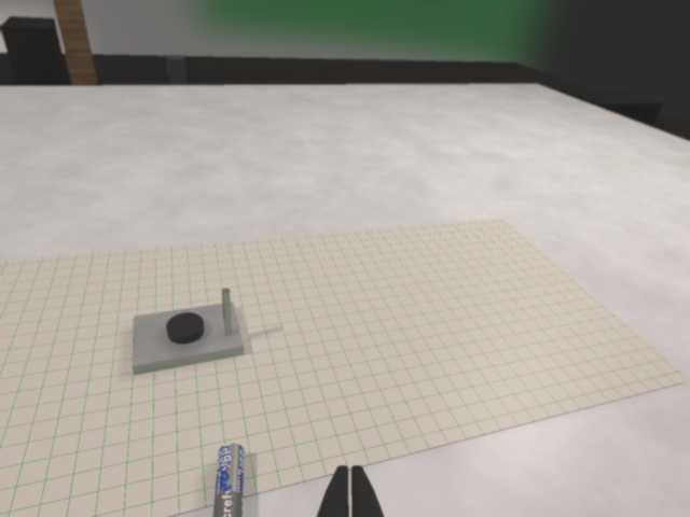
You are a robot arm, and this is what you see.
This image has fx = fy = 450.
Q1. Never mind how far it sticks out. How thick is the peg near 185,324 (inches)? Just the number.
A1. 1

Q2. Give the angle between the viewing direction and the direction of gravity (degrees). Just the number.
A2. 56

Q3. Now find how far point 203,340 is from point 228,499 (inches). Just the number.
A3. 5

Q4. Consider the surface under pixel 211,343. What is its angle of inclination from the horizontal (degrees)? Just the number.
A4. 0

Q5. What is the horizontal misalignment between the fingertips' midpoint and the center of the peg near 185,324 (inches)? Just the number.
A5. 7

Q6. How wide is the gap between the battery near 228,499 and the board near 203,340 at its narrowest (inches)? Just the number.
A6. 3

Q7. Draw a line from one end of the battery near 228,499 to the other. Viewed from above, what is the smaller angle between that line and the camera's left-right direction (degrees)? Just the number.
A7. 81

